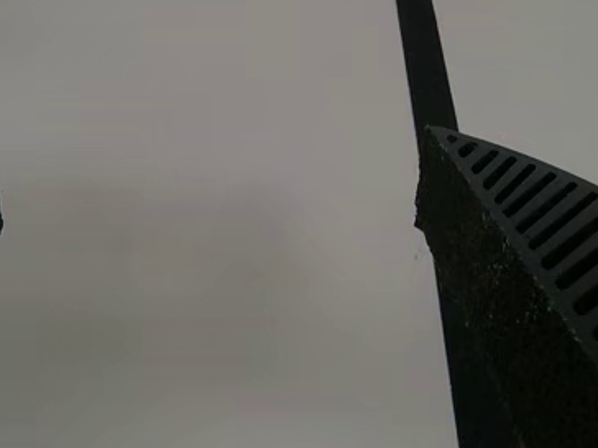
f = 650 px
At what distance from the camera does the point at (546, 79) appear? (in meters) Maybe 0.394 meters.
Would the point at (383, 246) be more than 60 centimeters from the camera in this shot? No.
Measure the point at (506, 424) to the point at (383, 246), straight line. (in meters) ~0.094 meters
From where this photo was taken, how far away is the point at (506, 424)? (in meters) Close to 0.280 meters.
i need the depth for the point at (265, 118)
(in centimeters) Roughly 36.3 centimeters.
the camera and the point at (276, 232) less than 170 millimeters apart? No.
